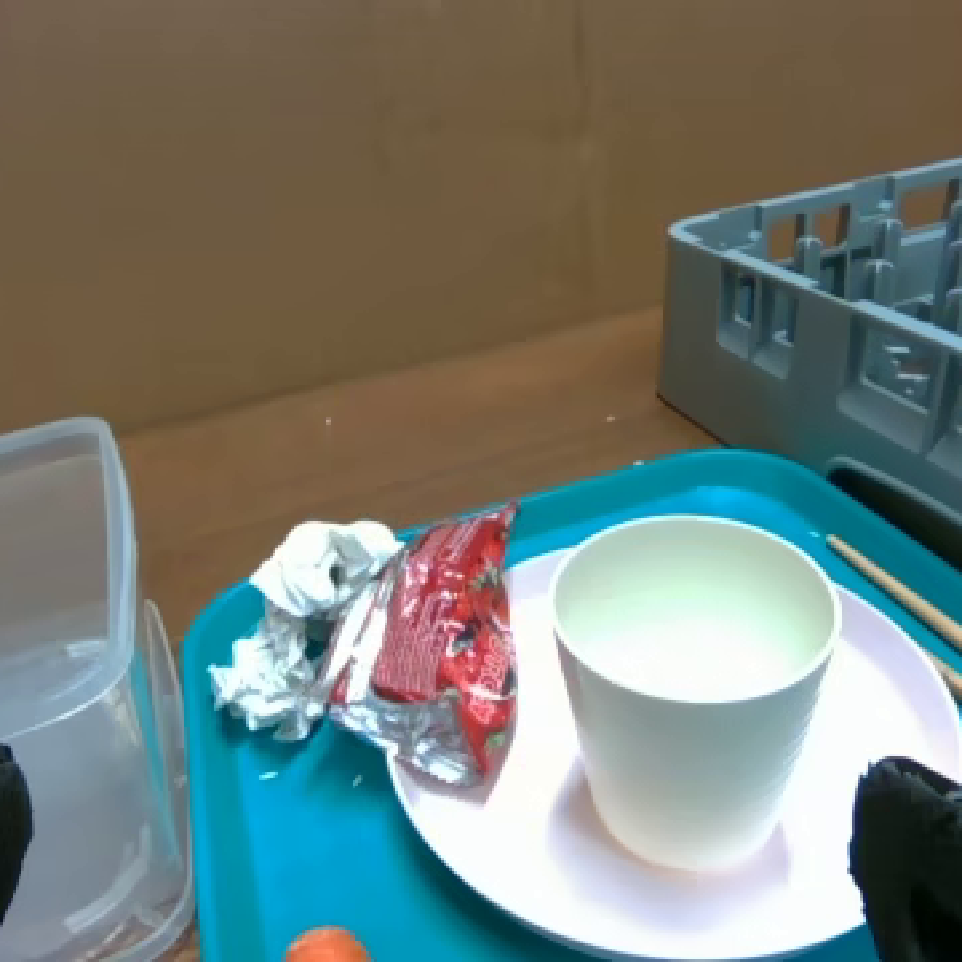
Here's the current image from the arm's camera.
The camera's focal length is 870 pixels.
distance from the round white plate located at (514, 832) to the small white cup located at (693, 599)? Answer in millimetres. Leave out the unit. Answer: 93
Check the length of the small white cup located at (693, 599). Answer in millimetres. Leave out the unit. Answer: 98
Tell me how wide the small white cup located at (693, 599) is. Answer in millimetres. Leave out the unit. Answer: 65
Estimate depth: the small white cup located at (693, 599). Answer in millimetres. Leave out the unit. Answer: 258
